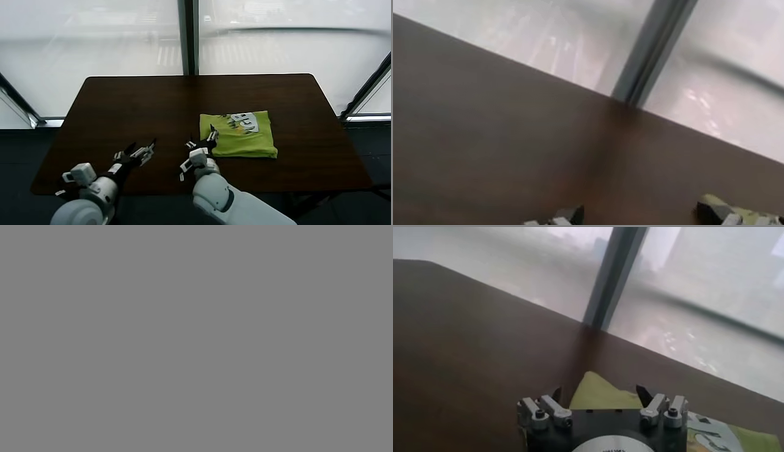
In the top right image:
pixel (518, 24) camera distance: 78.4 cm
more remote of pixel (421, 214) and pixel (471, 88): pixel (471, 88)
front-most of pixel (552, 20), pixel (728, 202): pixel (728, 202)
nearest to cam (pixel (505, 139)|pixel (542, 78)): pixel (505, 139)
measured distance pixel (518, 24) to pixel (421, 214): 56.4 cm
